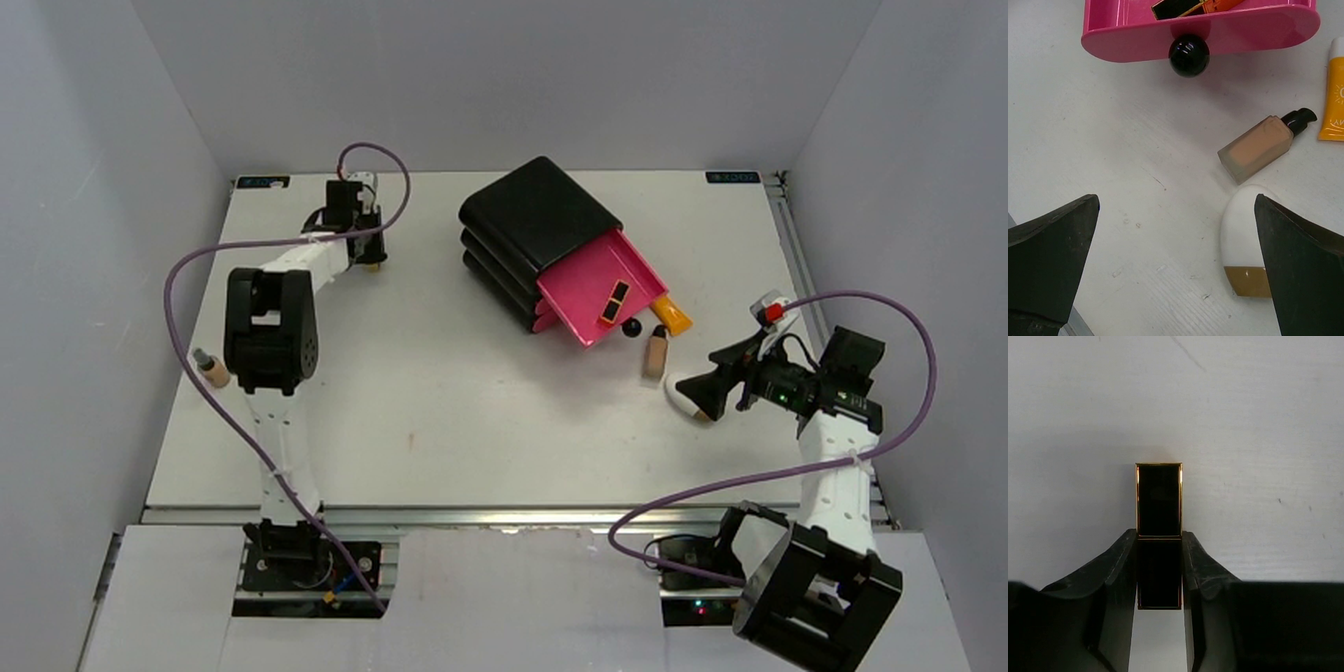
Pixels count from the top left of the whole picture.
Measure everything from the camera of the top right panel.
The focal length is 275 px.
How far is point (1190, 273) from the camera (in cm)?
26.4
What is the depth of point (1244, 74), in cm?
32.4
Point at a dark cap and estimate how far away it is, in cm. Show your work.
Position in the image: (1298, 121)
Edge pixels: (1293, 110), (1306, 127)
Span in the image = √((1306 - 1293)² + (127 - 110)²) = 21 px
Physical span ≈ 2.0 cm
Distance = focal length × physical span / span in the image = 275 × 2.0 / 21 = 26.2 cm
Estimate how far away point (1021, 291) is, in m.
0.083
